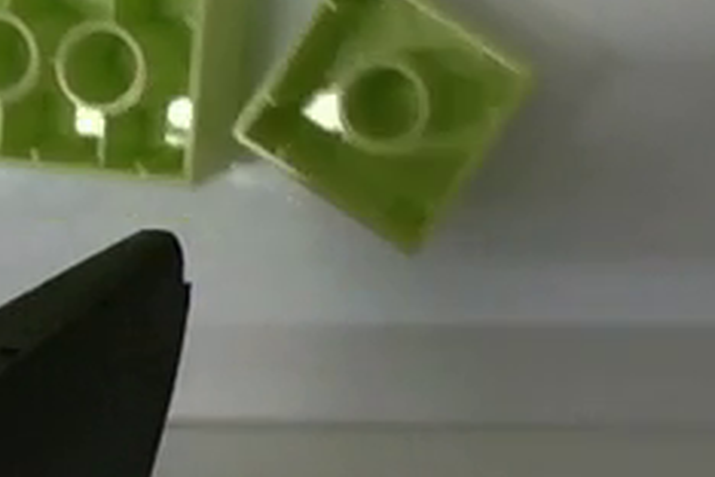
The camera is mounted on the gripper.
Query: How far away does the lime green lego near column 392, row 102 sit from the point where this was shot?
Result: About 17.1 centimeters.
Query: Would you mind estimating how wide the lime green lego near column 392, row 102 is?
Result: roughly 3.0 centimeters
